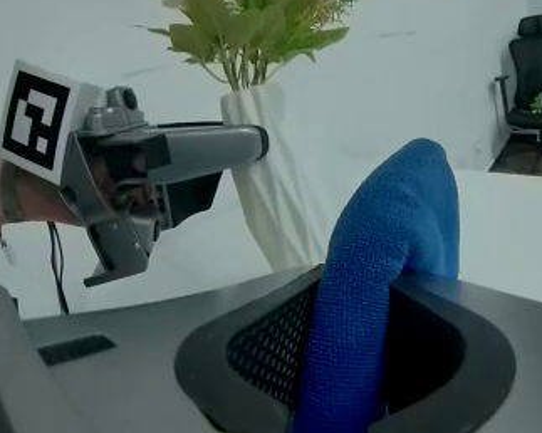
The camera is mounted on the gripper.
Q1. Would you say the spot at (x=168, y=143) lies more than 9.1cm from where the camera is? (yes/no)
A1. yes

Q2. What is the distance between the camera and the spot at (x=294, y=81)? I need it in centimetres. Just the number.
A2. 56.8

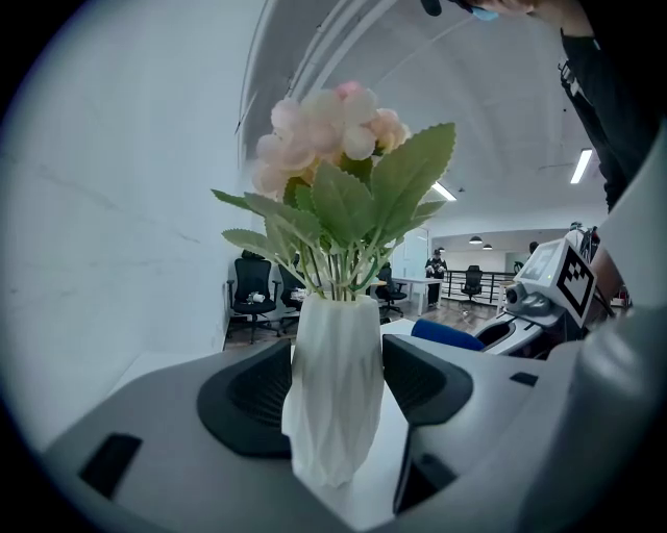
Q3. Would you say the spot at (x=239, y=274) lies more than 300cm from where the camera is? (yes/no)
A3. no

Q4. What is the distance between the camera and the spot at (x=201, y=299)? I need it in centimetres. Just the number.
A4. 79.5

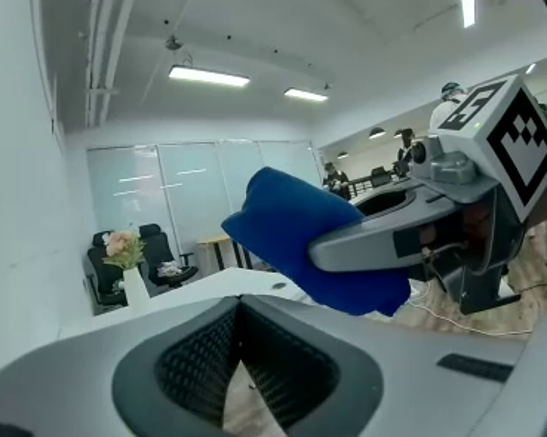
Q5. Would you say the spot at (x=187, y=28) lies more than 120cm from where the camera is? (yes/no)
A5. yes

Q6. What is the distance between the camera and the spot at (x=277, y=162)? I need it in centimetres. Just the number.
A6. 494.8

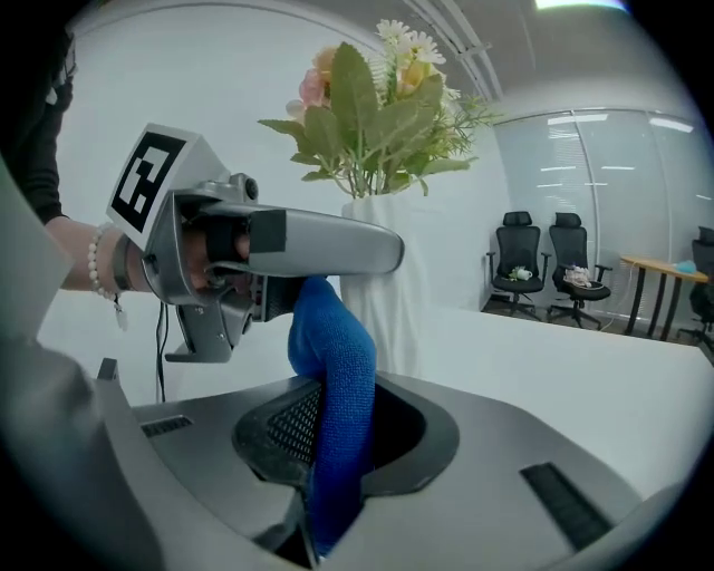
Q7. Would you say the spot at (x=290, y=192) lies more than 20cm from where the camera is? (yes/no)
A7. yes

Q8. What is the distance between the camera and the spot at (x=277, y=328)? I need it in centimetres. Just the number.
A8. 40.9

